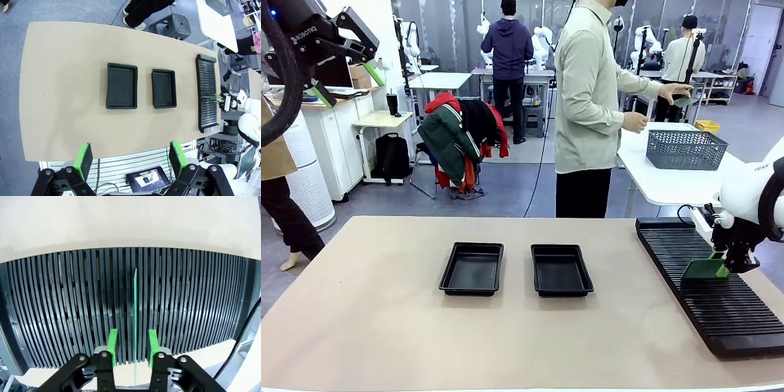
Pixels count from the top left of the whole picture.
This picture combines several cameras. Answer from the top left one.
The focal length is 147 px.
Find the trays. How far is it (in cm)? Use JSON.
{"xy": [121, 85], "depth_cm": 64.1}
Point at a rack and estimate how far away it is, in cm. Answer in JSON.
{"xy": [207, 94], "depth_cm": 84.5}
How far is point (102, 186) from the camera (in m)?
0.736
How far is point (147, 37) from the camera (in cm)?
69.7
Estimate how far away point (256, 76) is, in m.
1.332
